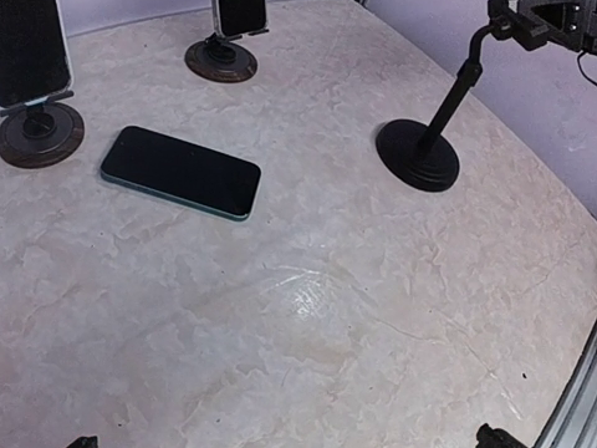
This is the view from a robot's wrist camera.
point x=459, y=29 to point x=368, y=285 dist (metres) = 0.612
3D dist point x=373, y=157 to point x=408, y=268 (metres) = 0.151
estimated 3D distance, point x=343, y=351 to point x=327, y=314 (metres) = 0.035
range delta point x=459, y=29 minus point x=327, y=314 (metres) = 0.387
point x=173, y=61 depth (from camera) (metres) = 0.514
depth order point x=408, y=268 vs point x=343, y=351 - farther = point x=408, y=268
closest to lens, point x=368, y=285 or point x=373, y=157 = point x=368, y=285
